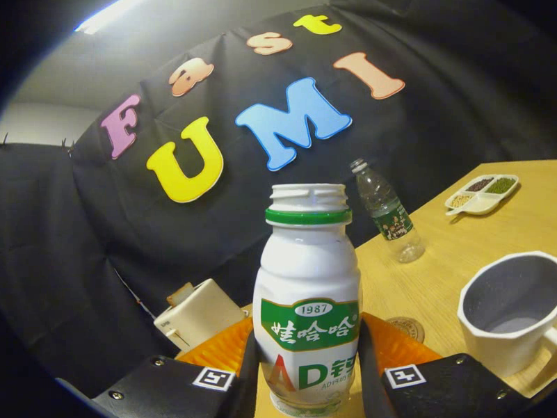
<question>Farther one, point <487, 282> or point <385, 356>? Use a full sentence.</question>
<answer>For point <487, 282> versus point <385, 356>, the deeper object is point <487, 282>.</answer>
<question>Of point <499, 190> and point <463, 358>, which sits deeper in the scene? Use a full sentence.</question>
<answer>Of point <499, 190> and point <463, 358>, the more remote from the camera is point <499, 190>.</answer>
<question>I want to know how far point <463, 358> is from point <385, 356>. Answer in cm. Roughly is fine. Use a full sentence.</question>
<answer>The distance separating point <463, 358> and point <385, 356> is roughly 4 cm.</answer>
<question>If you measured from the camera, would point <199, 373> or point <439, 74> be closer? Use a full sentence.</question>
<answer>When point <199, 373> and point <439, 74> are compared by distance to the camera, the closer is point <199, 373>.</answer>
<question>Range to point <293, 296>? Answer in cm. Roughly is fine. Use a full sentence.</question>
<answer>From the viewpoint of this photo, point <293, 296> is 8 cm away.</answer>
<question>How far from point <199, 373> is point <439, 74>? Answer in cm. Roughly is fine. Use a full sentence.</question>
<answer>A straight line from point <439, 74> to point <199, 373> would be 113 cm long.</answer>
<question>What's the spatial distance between point <487, 282> and point <499, 190>? Answer in cm. Roughly is fine. Use a full sentence.</question>
<answer>Between point <487, 282> and point <499, 190>, the distance is 37 cm.</answer>
